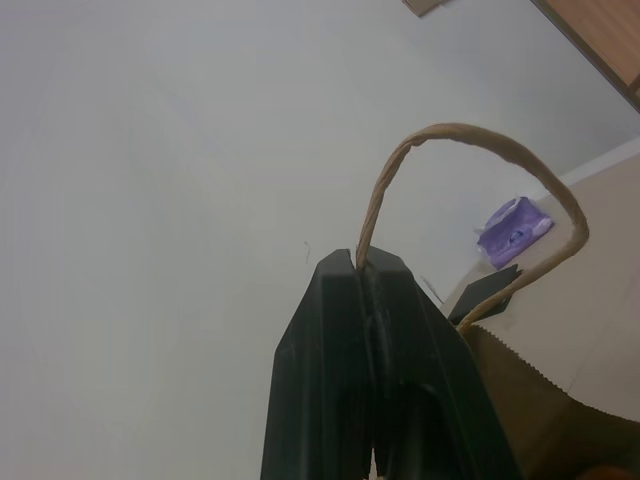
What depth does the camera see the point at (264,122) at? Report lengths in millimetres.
about 789 mm

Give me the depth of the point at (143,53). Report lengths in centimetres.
about 77.7 cm

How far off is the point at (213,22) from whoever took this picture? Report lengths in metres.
about 0.804 m

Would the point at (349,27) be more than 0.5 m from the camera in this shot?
yes

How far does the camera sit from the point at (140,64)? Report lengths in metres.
about 0.773 m

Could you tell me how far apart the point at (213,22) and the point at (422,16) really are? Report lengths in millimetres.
about 475 mm

